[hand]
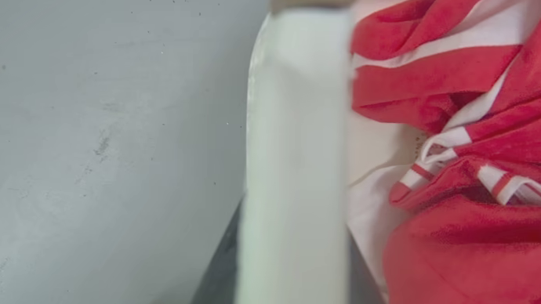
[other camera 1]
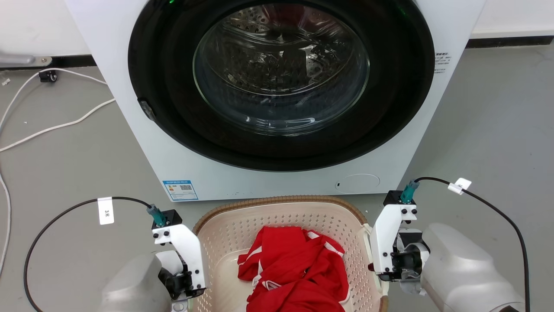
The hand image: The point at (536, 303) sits 17.5 centimeters from the camera.
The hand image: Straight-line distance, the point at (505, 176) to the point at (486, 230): 3.1 centimeters.
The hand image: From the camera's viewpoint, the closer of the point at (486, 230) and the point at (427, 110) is the point at (486, 230).
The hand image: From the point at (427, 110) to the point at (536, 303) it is 11.8 centimeters.
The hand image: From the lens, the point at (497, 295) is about 17.2 centimeters away.
